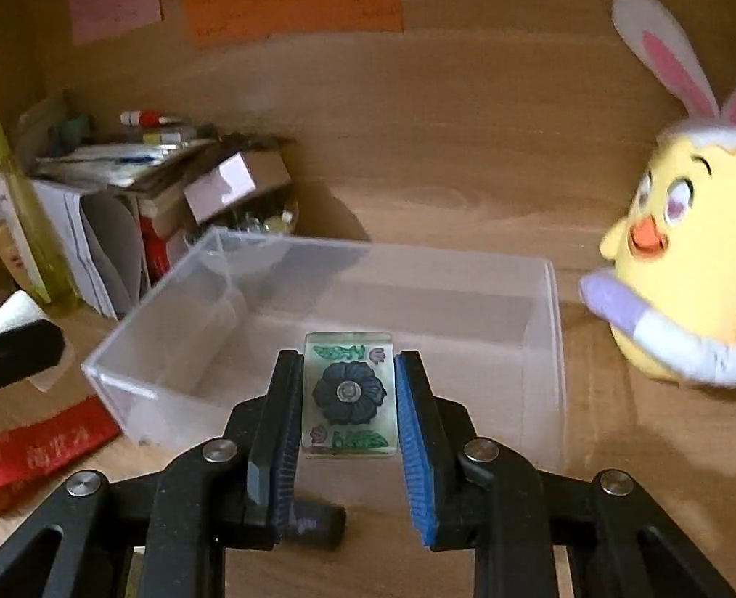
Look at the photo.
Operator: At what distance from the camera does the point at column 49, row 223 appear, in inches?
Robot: 13.6 inches
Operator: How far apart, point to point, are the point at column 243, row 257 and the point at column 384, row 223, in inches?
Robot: 5.7 inches
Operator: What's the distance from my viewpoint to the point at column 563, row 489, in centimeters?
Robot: 7.6 centimeters
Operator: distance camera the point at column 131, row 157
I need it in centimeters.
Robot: 33.7 centimeters
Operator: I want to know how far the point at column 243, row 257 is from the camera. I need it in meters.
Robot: 0.350 meters
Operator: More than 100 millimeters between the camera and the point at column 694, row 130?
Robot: yes
